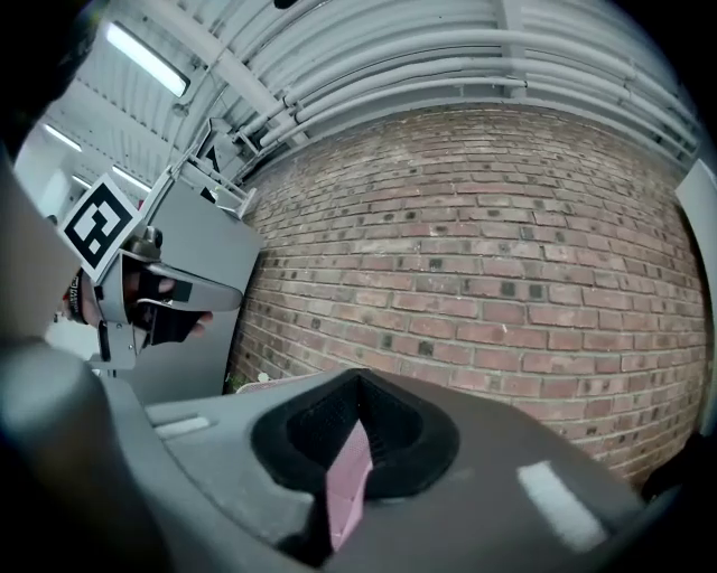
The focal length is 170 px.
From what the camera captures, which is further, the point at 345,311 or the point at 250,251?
the point at 250,251

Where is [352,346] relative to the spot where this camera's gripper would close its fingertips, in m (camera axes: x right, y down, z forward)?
(-0.012, 0.127, 0.388)

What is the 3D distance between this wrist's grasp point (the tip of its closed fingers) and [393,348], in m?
0.370

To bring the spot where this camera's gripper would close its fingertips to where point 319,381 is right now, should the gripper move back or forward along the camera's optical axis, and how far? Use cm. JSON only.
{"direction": "back", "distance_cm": 2.1}

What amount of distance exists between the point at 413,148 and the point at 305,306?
2.801 feet

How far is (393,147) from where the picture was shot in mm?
702

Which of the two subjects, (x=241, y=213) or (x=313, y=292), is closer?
(x=313, y=292)

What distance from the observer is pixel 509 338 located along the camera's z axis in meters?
0.324

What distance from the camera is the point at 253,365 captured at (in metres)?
0.659

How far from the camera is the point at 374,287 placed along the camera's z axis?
0.521 metres

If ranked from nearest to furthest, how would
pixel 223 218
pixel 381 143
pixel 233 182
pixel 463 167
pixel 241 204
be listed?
pixel 463 167 → pixel 223 218 → pixel 381 143 → pixel 241 204 → pixel 233 182

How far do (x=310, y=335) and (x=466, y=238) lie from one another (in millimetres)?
590

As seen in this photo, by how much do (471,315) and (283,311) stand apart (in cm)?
65.8

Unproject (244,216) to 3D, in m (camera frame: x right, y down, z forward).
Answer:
(-0.980, -0.605, 1.240)

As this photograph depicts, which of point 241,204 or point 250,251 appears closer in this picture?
point 250,251

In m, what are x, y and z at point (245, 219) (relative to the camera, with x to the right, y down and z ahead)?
(-0.931, -0.552, 1.199)

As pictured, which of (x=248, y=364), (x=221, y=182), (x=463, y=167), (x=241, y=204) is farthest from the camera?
(x=241, y=204)

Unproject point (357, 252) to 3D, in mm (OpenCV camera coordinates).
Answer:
(-3, -121, 590)

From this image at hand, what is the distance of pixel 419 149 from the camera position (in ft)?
2.050

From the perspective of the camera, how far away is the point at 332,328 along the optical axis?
1.778ft

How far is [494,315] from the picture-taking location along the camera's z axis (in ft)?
1.167

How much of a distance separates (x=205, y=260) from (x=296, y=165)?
3.384 feet

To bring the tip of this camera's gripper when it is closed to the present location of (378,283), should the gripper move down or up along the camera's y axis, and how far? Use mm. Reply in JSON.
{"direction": "up", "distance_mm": 62}

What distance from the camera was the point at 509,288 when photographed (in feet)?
1.162

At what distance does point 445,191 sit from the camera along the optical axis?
1.674 ft

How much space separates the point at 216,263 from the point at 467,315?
0.914 m

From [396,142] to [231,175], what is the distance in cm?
206.4
